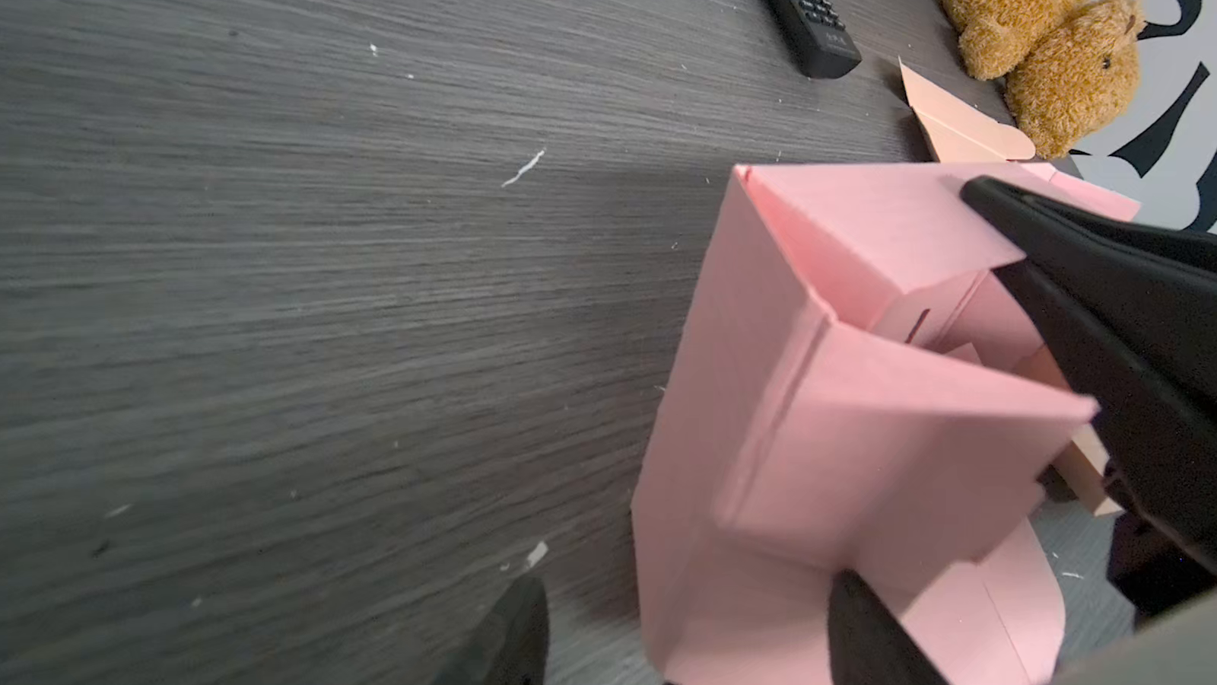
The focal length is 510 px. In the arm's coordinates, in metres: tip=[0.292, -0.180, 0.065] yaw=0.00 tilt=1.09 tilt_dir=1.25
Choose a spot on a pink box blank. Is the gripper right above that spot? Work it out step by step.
Pink box blank: at (840, 448)
Spot straight below the gripper: (574, 620)
Gap right in the picture ≈ 0.005 m
Gap up in the picture ≈ 0.019 m
Picture right, in the arm's axes = (cos(yaw), sin(yaw)) = (cos(0.00), sin(0.00)) = (1.000, 0.000)
Picture up, in the arm's axes = (-sin(yaw), cos(yaw)) = (0.000, 1.000)
Move = gap right × picture right + gap up × picture up = 0.005 × (1.000, 0.000) + 0.019 × (0.000, 1.000) = (0.005, 0.019) m
New position = tip + move = (0.292, -0.180) + (0.005, 0.019) = (0.297, -0.161) m
Distance to move = √(0.005² + 0.019²) = 0.01965 m
Lined up (within 0.02 m)? 0.01965 < 0.02, so yes
